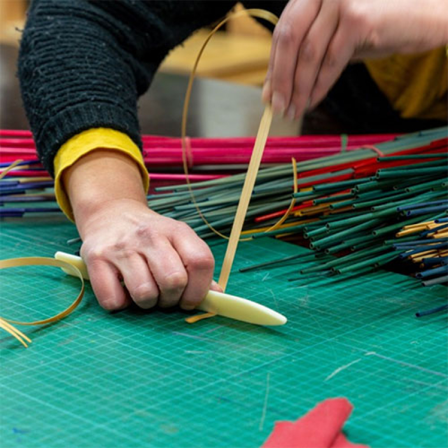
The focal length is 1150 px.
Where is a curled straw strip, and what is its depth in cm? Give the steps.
Location: (184, 119)
Edge pixels: (218, 235), (228, 15)
Size in pixels = sqrt((228 - 218)**2 + (235 - 15)**2) = 220 px
Real size ~ 20.9 cm
Depth = focal length * real size / size in pixels = 1150 * 20.9 / 220 = 109.2 cm
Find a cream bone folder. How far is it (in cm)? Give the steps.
Location: (209, 302)
Edge pixels: (54, 257), (284, 321)
Size in pixels = sqrt((284 - 54)**2 + (321 - 257)**2) = 239 px
Real size ~ 19.2 cm
Depth = focal length * real size / size in pixels = 1150 * 19.2 / 239 = 92.4 cm
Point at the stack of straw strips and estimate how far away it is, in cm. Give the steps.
Location: (340, 206)
Edge pixels: (154, 208), (447, 204)
Size in pixels = sqrt((447 - 154)**2 + (208 - 204)**2) = 293 px
Real size ~ 27.2 cm
Depth = focal length * real size / size in pixels = 1150 * 27.2 / 293 = 106.8 cm
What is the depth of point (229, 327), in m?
0.923
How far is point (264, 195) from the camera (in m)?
1.119
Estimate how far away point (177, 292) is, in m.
0.935
